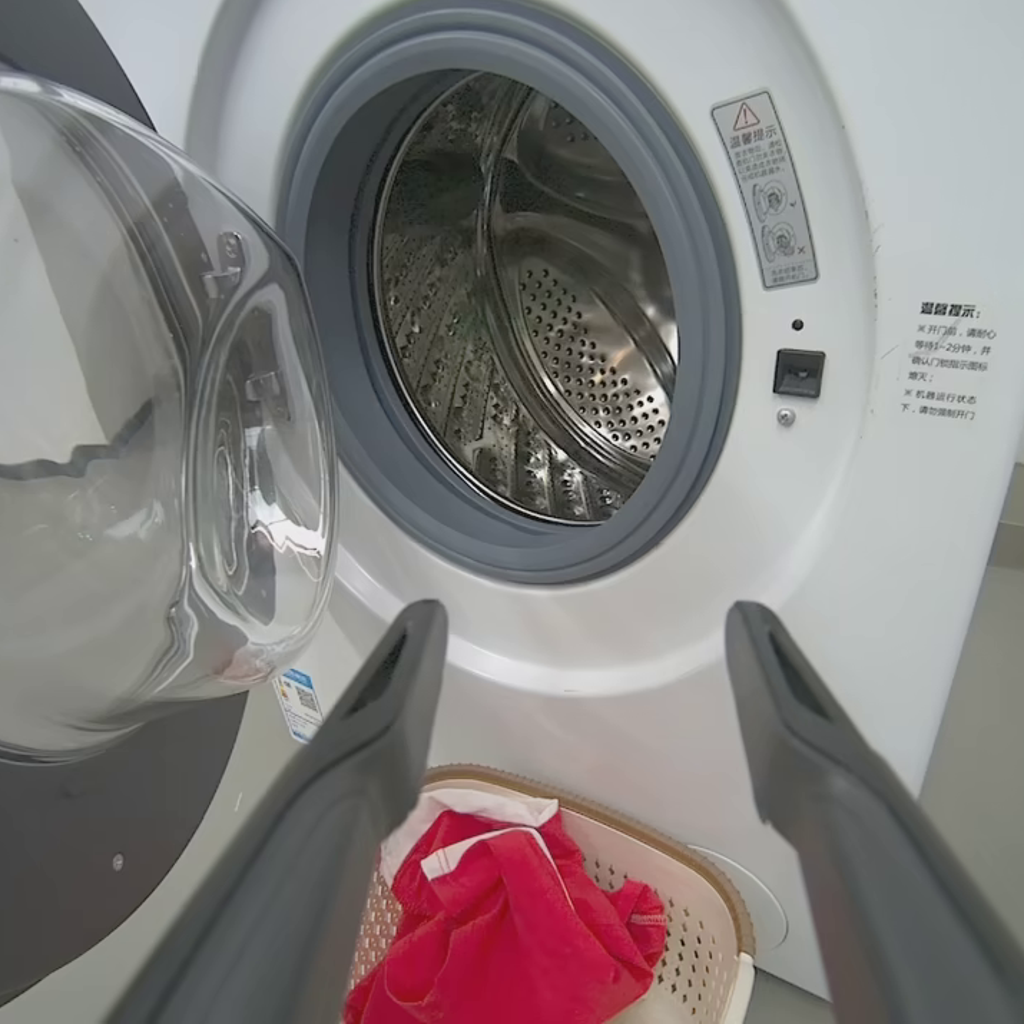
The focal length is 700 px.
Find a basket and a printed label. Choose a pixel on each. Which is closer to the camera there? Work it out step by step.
Basket: at (701, 990), depth ≈ 47.6 cm
Printed label: at (745, 116), depth ≈ 30.0 cm
Compare the depths: 30.0 < 47.6
Closer to the camera: printed label
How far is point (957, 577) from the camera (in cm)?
32.0
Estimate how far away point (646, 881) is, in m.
0.51
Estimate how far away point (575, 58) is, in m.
0.32
